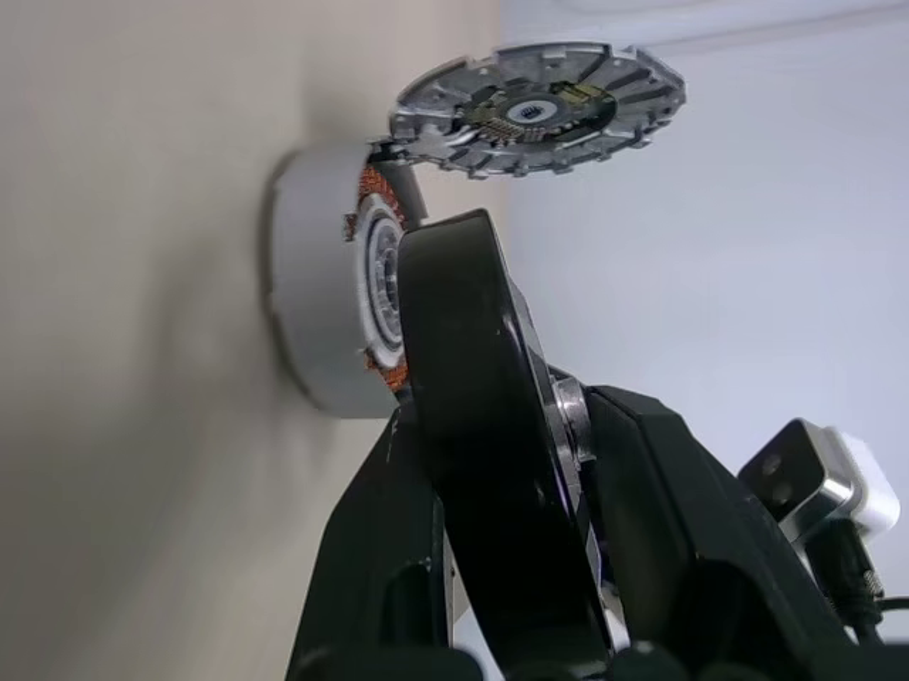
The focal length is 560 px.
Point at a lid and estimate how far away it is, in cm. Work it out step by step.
Pixel: (519, 112)
Edge pixels: (391, 120), (683, 98)
Apparent size = sqrt((683 - 391)^2 + (120 - 98)^2) = 293 px
True size: about 8.6 cm
Distance = focal length * true size / apparent size = 560 * 8.6 / 293 = 16.4 cm
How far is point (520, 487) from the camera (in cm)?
7.0
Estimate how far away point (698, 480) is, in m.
0.066
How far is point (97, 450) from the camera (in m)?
0.086
